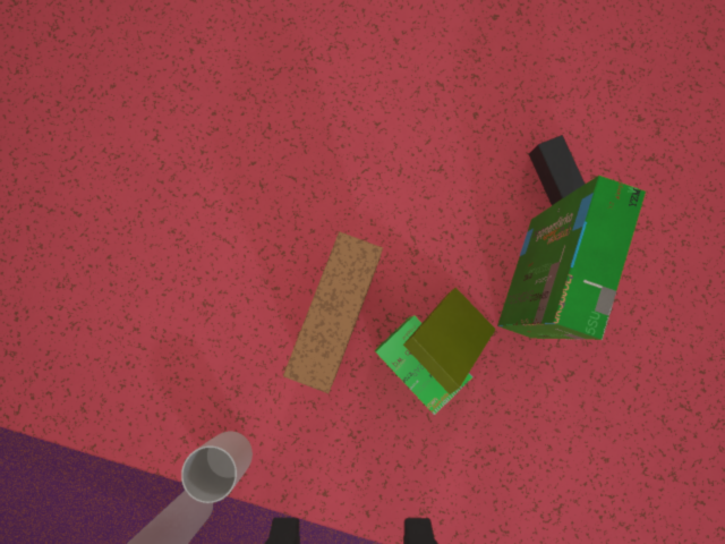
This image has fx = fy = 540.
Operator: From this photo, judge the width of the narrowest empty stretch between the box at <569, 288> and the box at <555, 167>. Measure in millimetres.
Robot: 18
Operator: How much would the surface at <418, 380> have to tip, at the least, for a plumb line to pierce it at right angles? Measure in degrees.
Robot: 0
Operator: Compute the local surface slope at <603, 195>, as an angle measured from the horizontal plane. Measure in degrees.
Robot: 0
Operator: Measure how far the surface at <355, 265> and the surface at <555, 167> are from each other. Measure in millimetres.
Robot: 244
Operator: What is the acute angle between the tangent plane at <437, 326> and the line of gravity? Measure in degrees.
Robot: 42
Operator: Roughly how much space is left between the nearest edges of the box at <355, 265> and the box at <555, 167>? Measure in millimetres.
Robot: 186
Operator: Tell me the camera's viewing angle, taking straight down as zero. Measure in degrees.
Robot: 7
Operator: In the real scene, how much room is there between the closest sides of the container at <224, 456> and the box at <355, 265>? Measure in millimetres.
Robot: 84
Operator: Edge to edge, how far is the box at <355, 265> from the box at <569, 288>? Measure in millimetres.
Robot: 128
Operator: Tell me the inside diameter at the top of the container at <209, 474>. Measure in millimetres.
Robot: 42
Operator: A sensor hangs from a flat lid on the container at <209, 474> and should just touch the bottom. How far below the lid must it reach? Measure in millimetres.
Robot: 69
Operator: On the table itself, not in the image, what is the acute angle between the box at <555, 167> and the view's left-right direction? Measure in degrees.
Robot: 68
